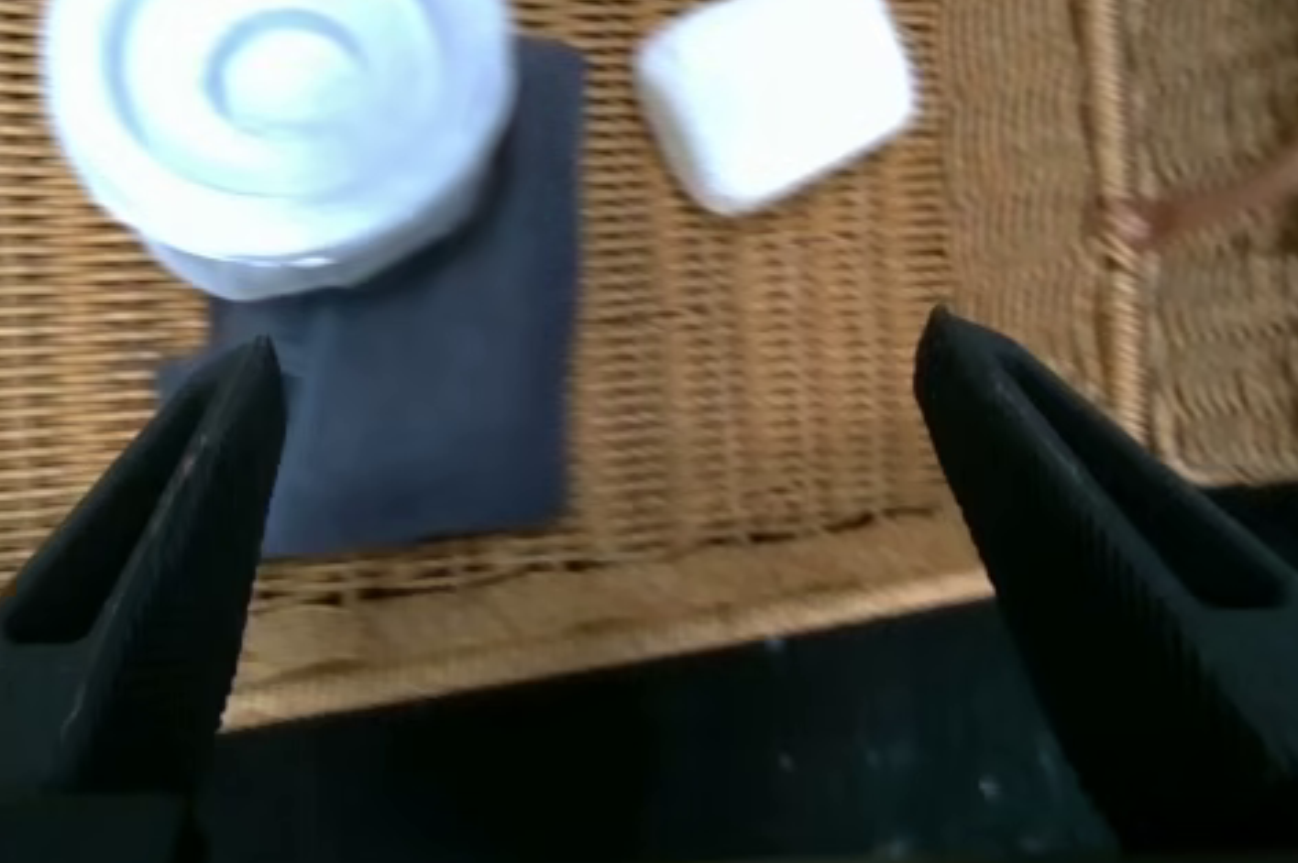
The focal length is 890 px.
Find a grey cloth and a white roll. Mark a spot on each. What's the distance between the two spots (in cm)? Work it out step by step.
Grey cloth: at (424, 350), depth ≈ 21.8 cm
White roll: at (279, 34), depth ≈ 21.2 cm
Offset in the image plane ≈ 8.3 cm
Depth offset = 21.8 − 21.2 = 0.6 cm
Straight-line distance = √(offset in the image plane² + depth offset²) = √(8.3² + 0.6²) = 8.3 cm
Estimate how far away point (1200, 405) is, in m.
0.324
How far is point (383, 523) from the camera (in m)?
0.222
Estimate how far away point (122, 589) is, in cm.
7.9
